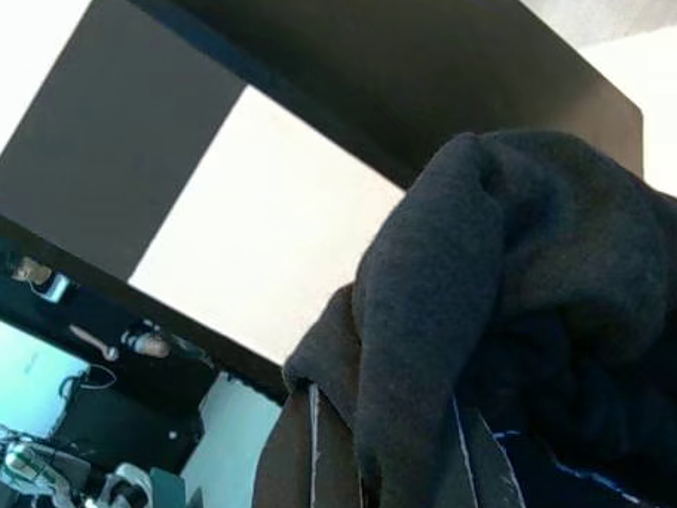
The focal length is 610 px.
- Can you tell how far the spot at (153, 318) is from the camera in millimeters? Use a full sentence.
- The z-distance from the camera to the spot at (153, 318) is 841 mm.
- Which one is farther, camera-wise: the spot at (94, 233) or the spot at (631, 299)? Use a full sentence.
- Checking the spot at (94, 233) against the spot at (631, 299), the farther from the camera turns out to be the spot at (94, 233).
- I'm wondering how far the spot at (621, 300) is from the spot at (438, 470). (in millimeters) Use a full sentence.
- The spot at (621, 300) lies at a distance from the spot at (438, 470) of about 47 mm.
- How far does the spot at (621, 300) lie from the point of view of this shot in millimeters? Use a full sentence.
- From the viewpoint of this photo, the spot at (621, 300) is 97 mm away.
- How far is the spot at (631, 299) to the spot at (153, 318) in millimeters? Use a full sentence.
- The vector from the spot at (631, 299) to the spot at (153, 318) has a length of 809 mm.
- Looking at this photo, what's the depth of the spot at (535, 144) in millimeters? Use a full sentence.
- Relative to the camera, the spot at (535, 144) sits at a depth of 109 mm.
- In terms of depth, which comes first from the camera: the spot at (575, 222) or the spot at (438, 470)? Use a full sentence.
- Out of the spot at (575, 222) and the spot at (438, 470), closest to the camera is the spot at (438, 470).
